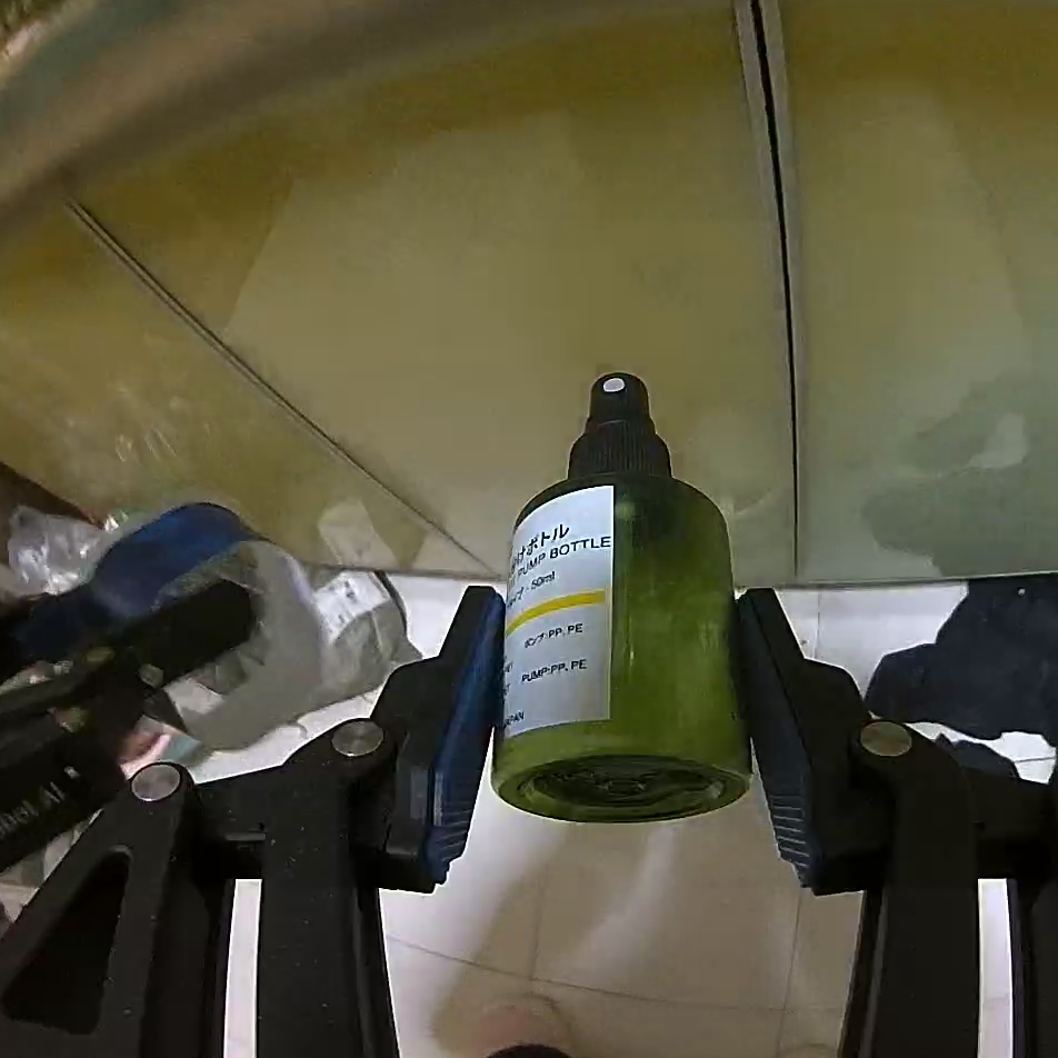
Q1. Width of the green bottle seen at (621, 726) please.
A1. ~0.035 meters

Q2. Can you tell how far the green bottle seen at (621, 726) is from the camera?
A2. ~0.084 meters

